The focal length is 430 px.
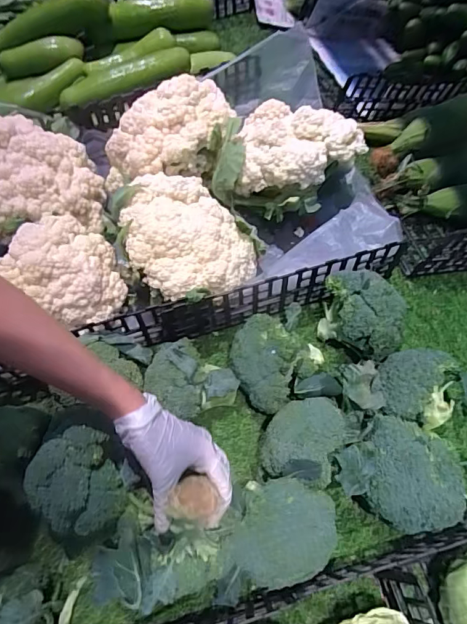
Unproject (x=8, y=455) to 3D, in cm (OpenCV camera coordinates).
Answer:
(-25.9, 16.7, 47.5)

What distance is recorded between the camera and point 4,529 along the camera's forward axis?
1.769ft

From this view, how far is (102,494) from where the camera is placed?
1.442 feet

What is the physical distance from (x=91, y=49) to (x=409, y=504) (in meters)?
1.118

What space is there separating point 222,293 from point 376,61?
860 mm

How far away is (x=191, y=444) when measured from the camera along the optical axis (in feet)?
1.406

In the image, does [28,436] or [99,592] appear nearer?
[99,592]

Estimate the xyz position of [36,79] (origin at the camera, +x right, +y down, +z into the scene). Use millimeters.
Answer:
(-417, -487, 897)

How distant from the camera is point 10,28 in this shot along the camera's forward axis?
0.981 metres

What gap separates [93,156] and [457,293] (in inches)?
27.89

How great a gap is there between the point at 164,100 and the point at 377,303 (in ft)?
1.480

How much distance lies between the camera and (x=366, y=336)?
568 millimetres

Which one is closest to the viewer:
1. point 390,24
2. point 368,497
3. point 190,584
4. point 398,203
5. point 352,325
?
point 190,584

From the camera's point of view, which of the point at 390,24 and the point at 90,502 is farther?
the point at 390,24

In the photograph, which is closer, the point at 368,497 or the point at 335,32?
the point at 368,497

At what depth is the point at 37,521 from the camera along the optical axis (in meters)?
0.540

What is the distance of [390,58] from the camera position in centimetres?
112.8

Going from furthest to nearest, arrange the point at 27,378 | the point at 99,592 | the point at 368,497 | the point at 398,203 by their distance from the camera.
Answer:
the point at 398,203 → the point at 27,378 → the point at 368,497 → the point at 99,592

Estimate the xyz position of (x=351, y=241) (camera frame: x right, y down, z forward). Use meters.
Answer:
(0.185, -0.110, 0.686)

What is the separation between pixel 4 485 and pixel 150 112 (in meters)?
0.580

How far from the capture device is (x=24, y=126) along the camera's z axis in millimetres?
689

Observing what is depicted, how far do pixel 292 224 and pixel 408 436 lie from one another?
1.387 ft

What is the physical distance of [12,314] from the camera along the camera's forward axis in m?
0.366
